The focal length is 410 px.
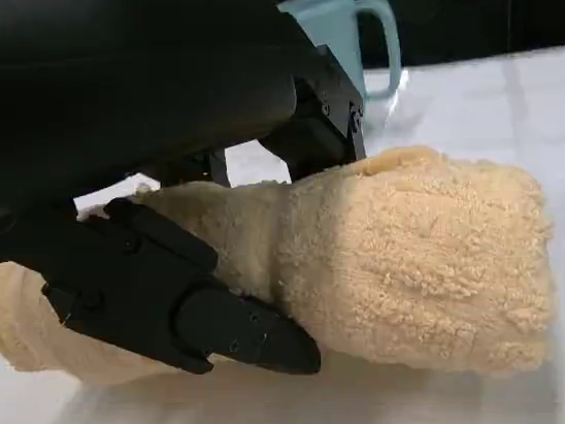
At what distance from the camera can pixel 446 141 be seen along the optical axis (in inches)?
10.79

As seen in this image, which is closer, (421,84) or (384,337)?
(384,337)

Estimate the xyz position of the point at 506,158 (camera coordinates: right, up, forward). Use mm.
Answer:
(134, 32, 236)

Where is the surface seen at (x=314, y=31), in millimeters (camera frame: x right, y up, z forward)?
(25, 140, 315)

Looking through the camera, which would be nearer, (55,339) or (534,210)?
(534,210)

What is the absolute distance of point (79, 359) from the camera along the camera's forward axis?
0.443 ft

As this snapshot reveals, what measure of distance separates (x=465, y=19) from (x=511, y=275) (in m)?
0.745

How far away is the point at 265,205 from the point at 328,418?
0.259 feet

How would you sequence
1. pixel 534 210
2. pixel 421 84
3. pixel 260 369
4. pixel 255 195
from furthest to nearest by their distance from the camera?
pixel 421 84
pixel 260 369
pixel 255 195
pixel 534 210

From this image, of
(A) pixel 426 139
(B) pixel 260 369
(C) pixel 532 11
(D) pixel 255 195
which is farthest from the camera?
(C) pixel 532 11

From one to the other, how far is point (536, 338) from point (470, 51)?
0.756 meters

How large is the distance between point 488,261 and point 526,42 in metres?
0.747

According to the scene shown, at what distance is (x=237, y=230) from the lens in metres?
0.122

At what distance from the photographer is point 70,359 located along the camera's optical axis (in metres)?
0.136

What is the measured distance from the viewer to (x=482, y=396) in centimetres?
12.7

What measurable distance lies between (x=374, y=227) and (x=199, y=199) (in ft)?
0.184

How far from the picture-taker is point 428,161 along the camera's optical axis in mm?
115

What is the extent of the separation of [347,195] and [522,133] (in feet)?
0.670

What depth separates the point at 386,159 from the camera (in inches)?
4.63

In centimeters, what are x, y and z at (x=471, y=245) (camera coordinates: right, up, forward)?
(4.4, -0.8, 9.3)

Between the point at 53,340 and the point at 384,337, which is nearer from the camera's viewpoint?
the point at 384,337

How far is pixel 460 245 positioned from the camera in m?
0.093

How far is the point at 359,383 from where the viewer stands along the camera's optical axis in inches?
5.76
